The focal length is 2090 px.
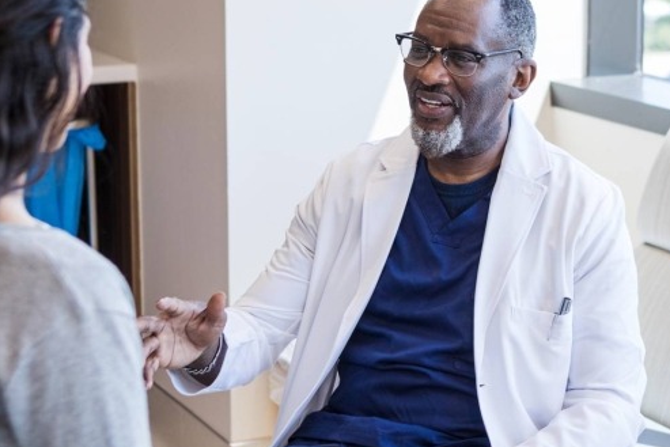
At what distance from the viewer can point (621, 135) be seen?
4.87 metres

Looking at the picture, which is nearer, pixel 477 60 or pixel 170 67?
pixel 477 60

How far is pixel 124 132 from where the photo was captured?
5.39m

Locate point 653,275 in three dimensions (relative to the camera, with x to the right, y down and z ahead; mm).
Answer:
(637, 103, 4192)

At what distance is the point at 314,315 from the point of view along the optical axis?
3.41 m

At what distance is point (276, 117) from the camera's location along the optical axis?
4682 mm

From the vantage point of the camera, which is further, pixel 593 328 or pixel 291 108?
pixel 291 108

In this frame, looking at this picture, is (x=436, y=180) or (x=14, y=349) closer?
(x=14, y=349)

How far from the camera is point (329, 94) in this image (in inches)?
187

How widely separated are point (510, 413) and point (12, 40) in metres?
1.66

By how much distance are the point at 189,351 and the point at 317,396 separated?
32 cm

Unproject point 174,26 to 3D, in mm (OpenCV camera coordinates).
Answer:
(-376, -462, 4915)

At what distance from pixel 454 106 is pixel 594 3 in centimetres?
195

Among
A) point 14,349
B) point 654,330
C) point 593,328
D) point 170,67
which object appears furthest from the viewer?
point 170,67

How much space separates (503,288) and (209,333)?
0.45 metres

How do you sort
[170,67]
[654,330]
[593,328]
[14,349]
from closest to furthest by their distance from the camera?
[14,349]
[593,328]
[654,330]
[170,67]

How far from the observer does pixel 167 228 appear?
5.14 metres

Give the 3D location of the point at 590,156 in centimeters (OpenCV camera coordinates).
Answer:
(61, -16, 504)

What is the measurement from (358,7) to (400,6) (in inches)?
5.0

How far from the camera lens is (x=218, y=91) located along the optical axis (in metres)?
4.64

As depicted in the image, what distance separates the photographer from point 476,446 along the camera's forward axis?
3153mm

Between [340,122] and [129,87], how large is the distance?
2.34ft

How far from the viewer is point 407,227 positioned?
3349 mm
